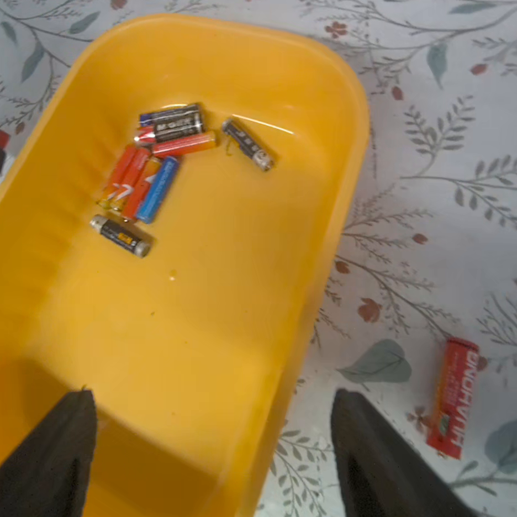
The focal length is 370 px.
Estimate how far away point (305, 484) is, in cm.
17.8
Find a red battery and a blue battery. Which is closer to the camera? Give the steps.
Red battery: at (454, 398), depth ~ 16.7 cm
Blue battery: at (148, 209), depth ~ 23.5 cm
Depths: 16.7 < 23.5
Closer: red battery
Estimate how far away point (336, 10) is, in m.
0.274
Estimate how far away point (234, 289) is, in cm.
21.6
